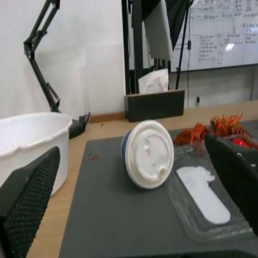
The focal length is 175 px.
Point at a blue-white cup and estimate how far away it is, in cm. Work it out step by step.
Location: (148, 157)
Endpoints: (124, 160), (173, 149)
Span in the image = √((173 − 124)² + (160 − 149)²) = 50 px
Real span ≈ 9.0 cm
Depth = focal length × real span ÷ span in the image = 175 × 9.0 ÷ 50 = 31.5 cm
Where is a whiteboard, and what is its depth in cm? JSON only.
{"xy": [228, 32], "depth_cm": 243.5}
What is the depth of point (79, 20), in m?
0.699
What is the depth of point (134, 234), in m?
0.232
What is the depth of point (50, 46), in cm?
71.5
